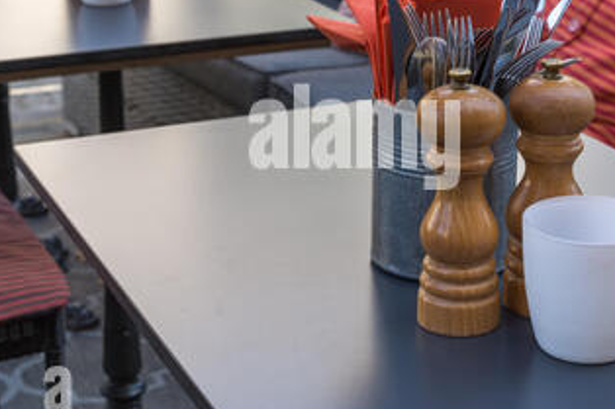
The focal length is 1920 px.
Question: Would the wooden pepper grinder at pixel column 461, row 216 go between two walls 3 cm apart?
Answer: Nope

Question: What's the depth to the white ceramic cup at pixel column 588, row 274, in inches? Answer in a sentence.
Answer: The white ceramic cup at pixel column 588, row 274 is at a depth of 49.2 in.

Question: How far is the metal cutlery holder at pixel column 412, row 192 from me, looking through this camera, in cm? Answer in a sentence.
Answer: The metal cutlery holder at pixel column 412, row 192 appears at a camera distance of 136.9 cm.

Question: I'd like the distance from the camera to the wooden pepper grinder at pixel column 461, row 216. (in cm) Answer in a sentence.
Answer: Measured from the camera, the wooden pepper grinder at pixel column 461, row 216 is 129.4 cm away.

